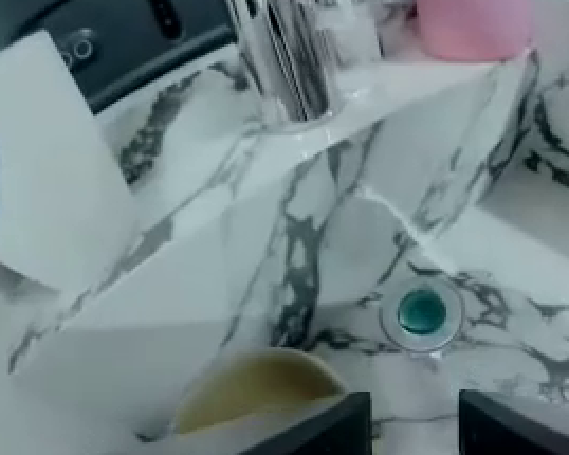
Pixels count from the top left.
The spot at (307, 274) and the spot at (216, 187) differ in depth, and the closer of them is the spot at (216, 187).
Along the camera's viewing axis, the spot at (347, 307) is 9.2 in out.
From where the picture was taken, the spot at (299, 199) is about 6.5 in away.
The spot at (284, 70) lies at roughly 6.5 in from the camera.
The camera depth at the spot at (170, 261) is 5.8 in.
The z-distance from the camera to the spot at (449, 140) is 7.5 in.
